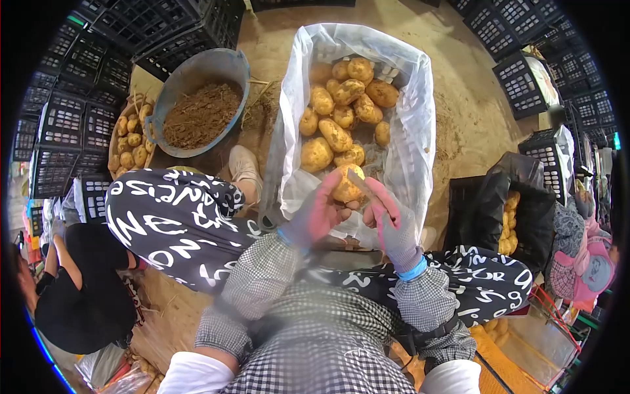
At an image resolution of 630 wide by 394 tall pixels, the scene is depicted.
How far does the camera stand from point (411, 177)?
0.434 metres

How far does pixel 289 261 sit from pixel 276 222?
10.2 centimetres

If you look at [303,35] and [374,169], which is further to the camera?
[374,169]

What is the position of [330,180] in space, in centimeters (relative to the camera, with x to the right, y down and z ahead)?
(1.7, -3.2, 30.9)

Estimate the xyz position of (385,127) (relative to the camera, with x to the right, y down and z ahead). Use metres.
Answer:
(0.206, -0.228, 0.579)

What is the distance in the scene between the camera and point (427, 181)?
388mm

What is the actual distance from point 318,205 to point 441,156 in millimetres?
616

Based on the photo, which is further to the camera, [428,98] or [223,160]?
[223,160]

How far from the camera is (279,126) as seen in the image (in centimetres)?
38.2

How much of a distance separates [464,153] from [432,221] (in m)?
0.335

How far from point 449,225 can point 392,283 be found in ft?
1.536

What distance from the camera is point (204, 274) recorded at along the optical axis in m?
0.273

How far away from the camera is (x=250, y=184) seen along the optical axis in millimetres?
544

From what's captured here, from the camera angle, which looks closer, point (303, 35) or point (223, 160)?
point (303, 35)

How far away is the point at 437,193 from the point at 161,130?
1.050 meters

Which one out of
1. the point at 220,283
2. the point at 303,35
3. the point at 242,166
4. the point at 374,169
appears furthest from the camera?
the point at 374,169

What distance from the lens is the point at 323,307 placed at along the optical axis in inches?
12.36

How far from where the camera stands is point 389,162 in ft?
1.825

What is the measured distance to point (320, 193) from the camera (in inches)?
12.30

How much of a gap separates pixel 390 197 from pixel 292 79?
319 millimetres

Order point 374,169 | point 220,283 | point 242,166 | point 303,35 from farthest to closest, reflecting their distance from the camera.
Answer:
point 374,169
point 242,166
point 303,35
point 220,283

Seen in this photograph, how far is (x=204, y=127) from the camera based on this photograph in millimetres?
583

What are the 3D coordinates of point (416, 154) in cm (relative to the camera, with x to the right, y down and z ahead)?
(22.0, -10.5, 40.8)
